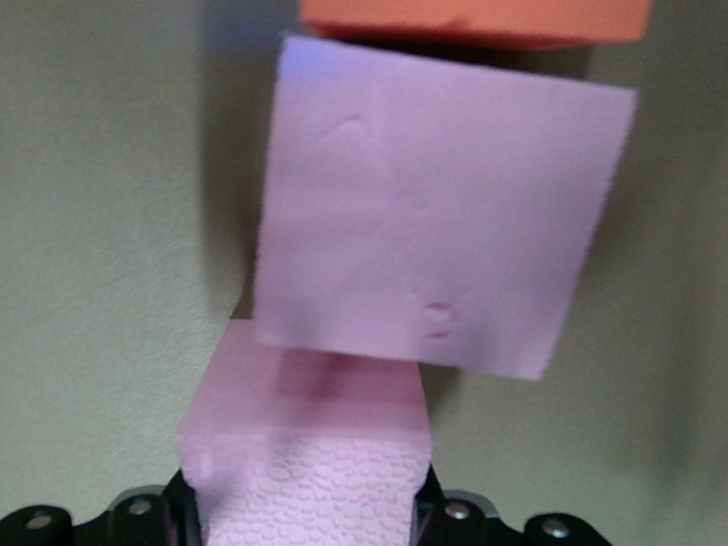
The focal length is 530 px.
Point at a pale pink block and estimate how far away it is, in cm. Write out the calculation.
Pixel: (306, 446)
Edge pixels: (182, 459), (429, 459)
Size in pixels = 429 − 182 = 247 px
Real size ≈ 5.7 cm
Distance from the camera = focal length × real size ÷ size in pixels = 530 × 5.7 ÷ 247 = 12.2 cm
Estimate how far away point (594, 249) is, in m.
0.161
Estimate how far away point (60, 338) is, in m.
0.173
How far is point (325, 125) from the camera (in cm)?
9.2
